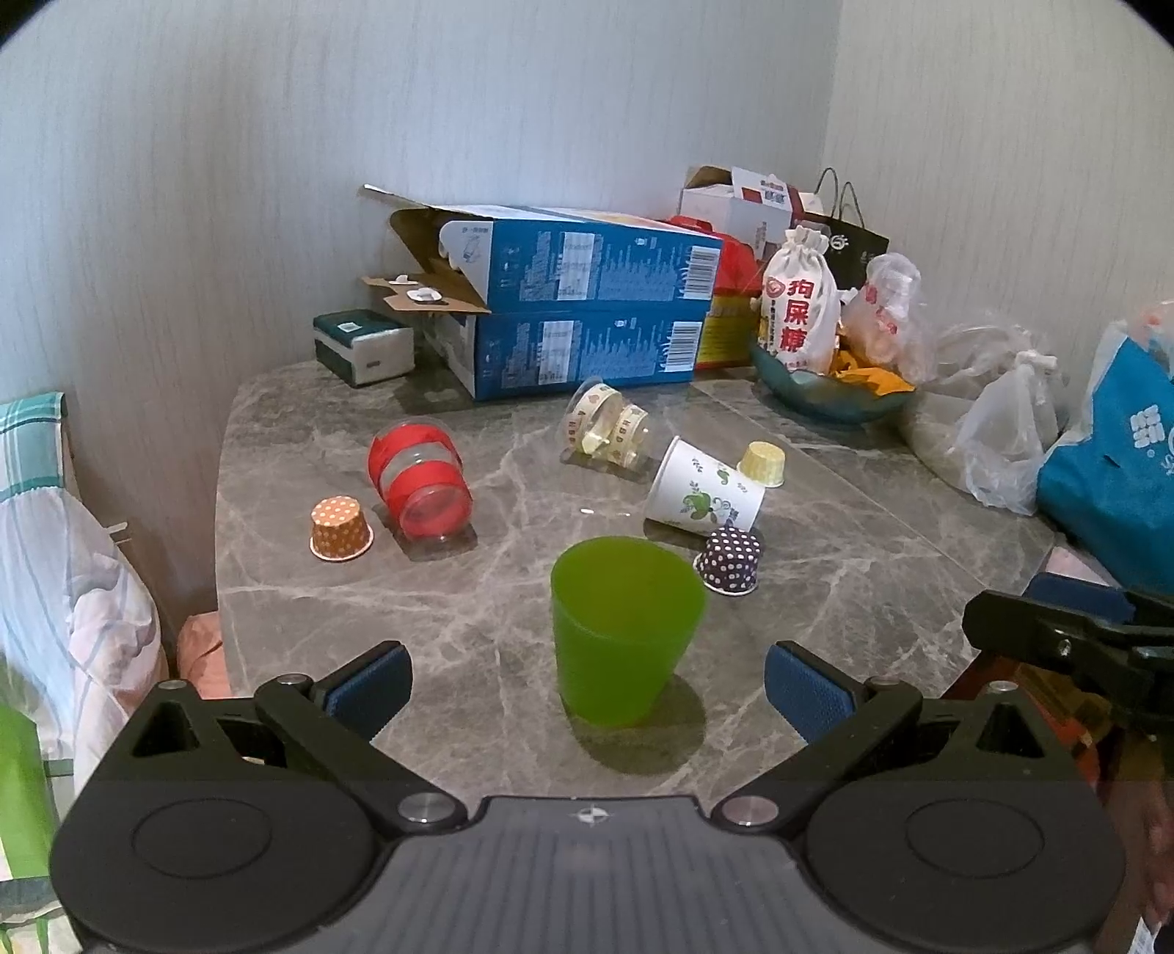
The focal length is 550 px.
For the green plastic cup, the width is 6.5 centimetres.
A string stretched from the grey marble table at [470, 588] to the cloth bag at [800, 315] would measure 49.2 centimetres.
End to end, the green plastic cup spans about 9.9 centimetres.
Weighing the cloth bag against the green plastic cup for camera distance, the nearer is the green plastic cup.
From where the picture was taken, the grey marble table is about 34.6 centimetres away.
